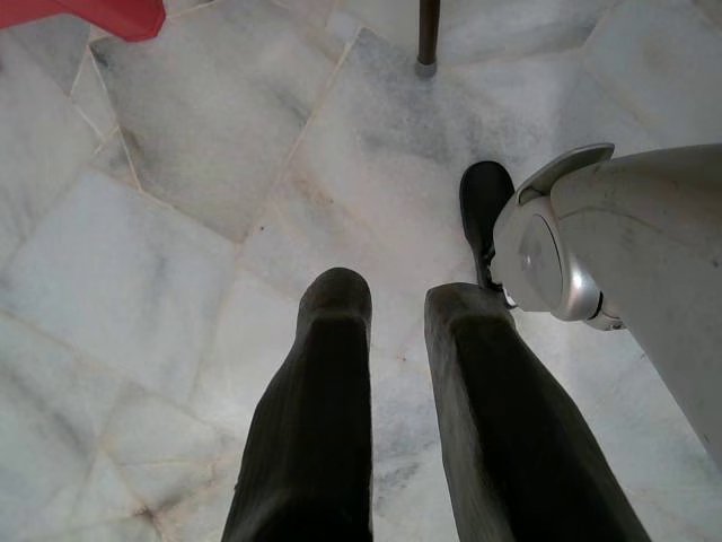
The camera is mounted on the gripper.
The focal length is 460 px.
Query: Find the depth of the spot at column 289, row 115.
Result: 0.614 m
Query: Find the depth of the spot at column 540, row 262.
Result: 0.285 m
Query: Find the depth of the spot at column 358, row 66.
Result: 0.593 m
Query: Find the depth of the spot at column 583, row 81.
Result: 0.570 m
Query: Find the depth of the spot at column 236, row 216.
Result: 0.648 m
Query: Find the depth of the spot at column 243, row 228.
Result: 0.650 m
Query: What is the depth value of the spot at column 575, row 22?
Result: 0.557 m
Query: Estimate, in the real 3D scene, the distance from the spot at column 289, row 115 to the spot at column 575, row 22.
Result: 0.379 m
